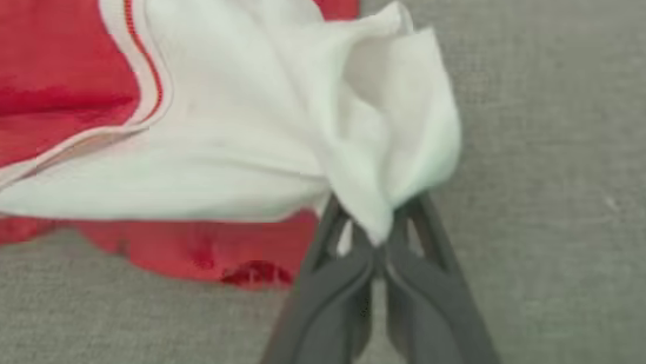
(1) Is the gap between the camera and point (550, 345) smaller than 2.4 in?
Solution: No
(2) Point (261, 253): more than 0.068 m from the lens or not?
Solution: Yes
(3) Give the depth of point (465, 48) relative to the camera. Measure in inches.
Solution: I'd say 8.1 in.
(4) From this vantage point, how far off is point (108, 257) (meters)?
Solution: It's roughly 0.169 m from the lens.
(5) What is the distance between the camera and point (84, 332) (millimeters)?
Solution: Estimated at 156 mm.
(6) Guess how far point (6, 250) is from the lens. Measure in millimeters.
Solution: Roughly 177 mm from the viewpoint.
